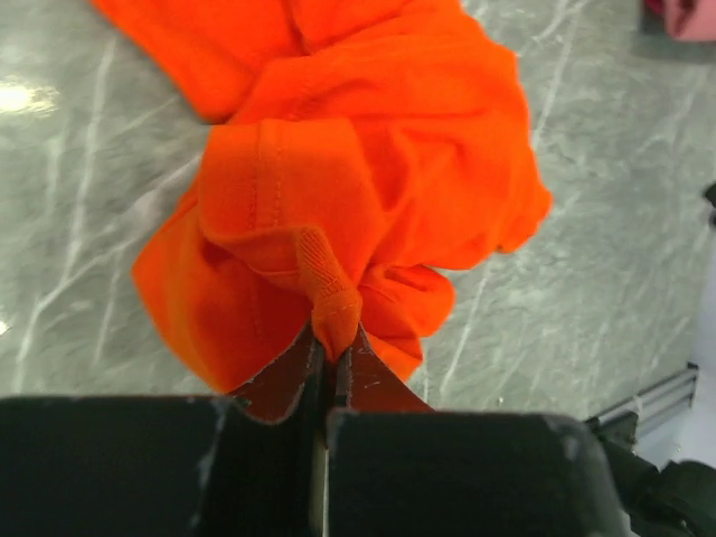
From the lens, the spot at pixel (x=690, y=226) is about 54.8cm away.
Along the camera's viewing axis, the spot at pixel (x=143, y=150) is 20.9cm out.
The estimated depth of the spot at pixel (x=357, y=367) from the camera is 9.6cm.
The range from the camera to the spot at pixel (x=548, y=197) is 33.5cm.
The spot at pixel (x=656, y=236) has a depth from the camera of 50.4cm.
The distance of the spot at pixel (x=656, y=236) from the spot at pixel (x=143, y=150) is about 53.9cm.
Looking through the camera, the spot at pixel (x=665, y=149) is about 47.1cm away.
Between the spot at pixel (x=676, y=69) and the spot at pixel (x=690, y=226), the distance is 20.3cm.
